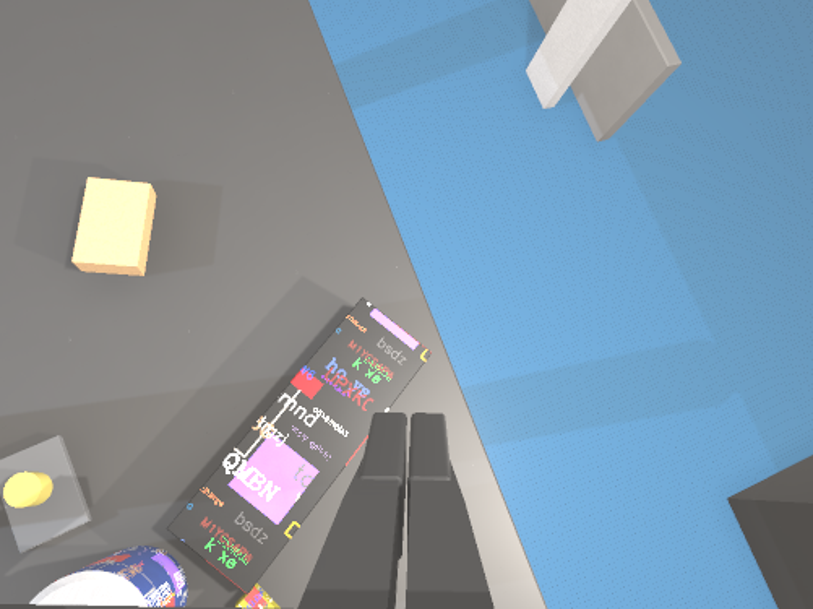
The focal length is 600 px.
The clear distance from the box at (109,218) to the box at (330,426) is 0.144 m.
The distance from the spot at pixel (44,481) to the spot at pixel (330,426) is 0.191 m.
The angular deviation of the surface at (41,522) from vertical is 90°.
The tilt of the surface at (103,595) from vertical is 90°.
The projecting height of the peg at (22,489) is 0.020 m.
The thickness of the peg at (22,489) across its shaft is 0.022 m.
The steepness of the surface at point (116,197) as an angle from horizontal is 0°.
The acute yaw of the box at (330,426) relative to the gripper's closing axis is 54°.
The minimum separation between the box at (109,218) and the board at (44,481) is 0.123 m.
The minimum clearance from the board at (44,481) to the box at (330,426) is 0.055 m.
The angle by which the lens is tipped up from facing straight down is 19°.
